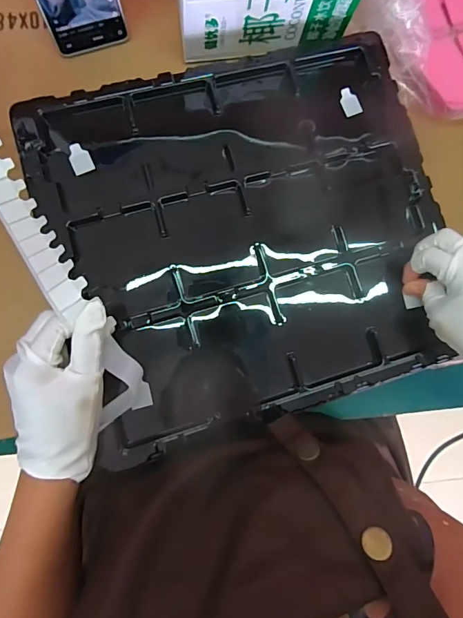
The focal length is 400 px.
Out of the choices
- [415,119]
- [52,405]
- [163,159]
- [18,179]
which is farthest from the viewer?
[415,119]

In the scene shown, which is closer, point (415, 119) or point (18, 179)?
point (18, 179)

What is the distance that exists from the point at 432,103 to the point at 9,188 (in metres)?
0.44

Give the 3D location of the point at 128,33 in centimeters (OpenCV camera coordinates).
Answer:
(-11.2, -30.4, 41.3)

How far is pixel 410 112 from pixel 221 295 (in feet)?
1.00

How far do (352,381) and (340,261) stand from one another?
11.1cm

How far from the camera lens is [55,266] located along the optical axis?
12.81 inches

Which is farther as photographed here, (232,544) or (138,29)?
(138,29)

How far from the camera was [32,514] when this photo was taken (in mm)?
327

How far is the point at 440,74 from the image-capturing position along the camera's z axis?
1.440 feet

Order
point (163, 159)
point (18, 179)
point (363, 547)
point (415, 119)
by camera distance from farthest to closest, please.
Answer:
point (415, 119) → point (163, 159) → point (18, 179) → point (363, 547)

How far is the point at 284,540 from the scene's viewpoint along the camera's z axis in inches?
10.07

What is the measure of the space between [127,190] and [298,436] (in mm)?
268

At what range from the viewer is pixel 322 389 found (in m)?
0.37

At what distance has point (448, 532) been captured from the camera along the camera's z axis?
0.26 meters

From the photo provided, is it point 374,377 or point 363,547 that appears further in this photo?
point 374,377

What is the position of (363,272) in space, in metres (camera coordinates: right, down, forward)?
(0.126, -0.038, 0.378)

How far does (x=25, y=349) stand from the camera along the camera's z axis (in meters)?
0.31

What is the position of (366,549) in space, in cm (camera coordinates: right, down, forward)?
(7.8, 13.5, 24.7)

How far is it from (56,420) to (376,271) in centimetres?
30.4

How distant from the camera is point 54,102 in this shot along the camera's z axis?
1.165ft

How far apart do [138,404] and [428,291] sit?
0.28 meters

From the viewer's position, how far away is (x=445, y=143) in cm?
43.3
